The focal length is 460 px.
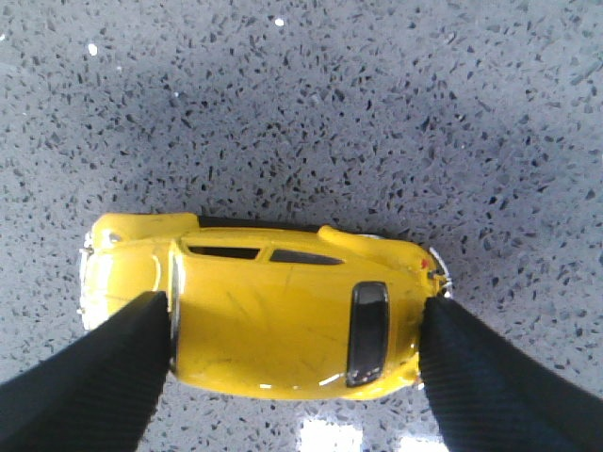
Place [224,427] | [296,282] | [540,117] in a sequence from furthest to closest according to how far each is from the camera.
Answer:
[224,427] → [540,117] → [296,282]

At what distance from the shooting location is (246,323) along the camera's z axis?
0.106 metres

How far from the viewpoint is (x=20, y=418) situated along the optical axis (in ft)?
0.203

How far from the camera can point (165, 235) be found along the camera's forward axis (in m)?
0.124

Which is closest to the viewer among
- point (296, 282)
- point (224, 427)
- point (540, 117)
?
point (296, 282)

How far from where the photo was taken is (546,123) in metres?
0.132

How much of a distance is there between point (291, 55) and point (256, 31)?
13 mm

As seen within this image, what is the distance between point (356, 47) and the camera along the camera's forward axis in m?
0.139

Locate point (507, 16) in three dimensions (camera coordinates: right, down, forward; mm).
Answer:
(58, -56, 131)

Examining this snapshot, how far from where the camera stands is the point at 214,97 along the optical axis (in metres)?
0.147

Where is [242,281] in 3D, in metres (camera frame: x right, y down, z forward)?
(-0.013, 0.015, 0.107)

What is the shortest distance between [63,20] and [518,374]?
163 mm

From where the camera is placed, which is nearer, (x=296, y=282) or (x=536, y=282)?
(x=296, y=282)

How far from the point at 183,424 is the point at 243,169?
0.090 metres

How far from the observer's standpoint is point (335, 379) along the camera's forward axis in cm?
10.7

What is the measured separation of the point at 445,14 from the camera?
5.26 inches

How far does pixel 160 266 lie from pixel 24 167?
0.257 feet

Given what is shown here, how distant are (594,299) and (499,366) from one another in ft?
0.236

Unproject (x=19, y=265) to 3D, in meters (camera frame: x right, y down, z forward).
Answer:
(-0.098, 0.018, 0.164)

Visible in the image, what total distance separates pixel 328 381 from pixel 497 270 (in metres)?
0.064

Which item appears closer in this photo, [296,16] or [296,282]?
[296,282]

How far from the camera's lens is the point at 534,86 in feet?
0.432
